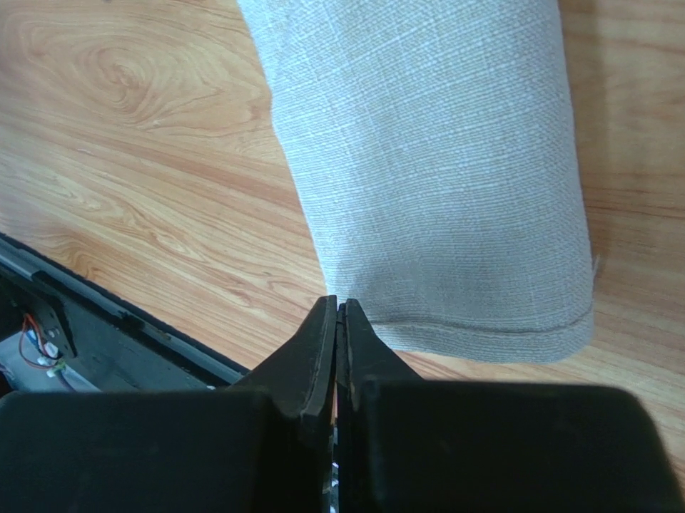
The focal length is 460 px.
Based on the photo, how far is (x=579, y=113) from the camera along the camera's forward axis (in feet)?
0.39

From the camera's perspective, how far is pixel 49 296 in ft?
1.40

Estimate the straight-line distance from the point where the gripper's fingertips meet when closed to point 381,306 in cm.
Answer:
1.5

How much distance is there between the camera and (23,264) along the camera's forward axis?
1.482 ft

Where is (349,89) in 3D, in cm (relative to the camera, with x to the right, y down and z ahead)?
(0.2, -4.6, 12.6)

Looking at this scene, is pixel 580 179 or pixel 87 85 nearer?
pixel 580 179

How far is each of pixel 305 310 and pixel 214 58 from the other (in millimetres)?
116

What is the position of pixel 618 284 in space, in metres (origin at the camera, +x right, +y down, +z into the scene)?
(0.079, 0.008, 0.131)

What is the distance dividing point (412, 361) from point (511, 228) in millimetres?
91

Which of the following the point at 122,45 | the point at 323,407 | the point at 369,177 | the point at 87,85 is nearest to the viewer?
the point at 323,407

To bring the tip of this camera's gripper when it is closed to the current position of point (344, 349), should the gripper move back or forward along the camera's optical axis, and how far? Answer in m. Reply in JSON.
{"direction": "back", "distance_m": 0.049}

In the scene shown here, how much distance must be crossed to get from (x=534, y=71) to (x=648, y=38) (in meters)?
0.03

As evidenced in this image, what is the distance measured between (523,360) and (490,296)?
20 millimetres

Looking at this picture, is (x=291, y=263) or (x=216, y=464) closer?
(x=216, y=464)

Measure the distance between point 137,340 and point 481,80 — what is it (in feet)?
1.11

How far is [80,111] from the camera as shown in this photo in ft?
0.83

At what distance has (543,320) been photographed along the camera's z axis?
0.411 feet

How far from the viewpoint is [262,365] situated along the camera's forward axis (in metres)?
0.09

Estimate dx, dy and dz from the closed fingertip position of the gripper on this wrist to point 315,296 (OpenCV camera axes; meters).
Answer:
(-0.010, 0.002, 0.062)

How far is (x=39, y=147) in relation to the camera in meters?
0.30

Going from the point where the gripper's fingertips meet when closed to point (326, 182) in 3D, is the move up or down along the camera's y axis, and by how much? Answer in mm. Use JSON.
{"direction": "up", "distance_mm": 40}

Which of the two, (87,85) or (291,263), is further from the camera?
(87,85)

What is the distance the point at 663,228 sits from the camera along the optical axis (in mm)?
118

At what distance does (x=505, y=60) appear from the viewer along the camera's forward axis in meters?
0.10

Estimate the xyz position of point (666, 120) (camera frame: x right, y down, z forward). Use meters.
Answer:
(0.076, -0.032, 0.108)

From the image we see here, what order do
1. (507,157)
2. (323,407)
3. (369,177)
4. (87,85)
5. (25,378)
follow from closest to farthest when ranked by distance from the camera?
(323,407) < (507,157) < (369,177) < (87,85) < (25,378)

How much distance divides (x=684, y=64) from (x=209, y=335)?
0.26 m
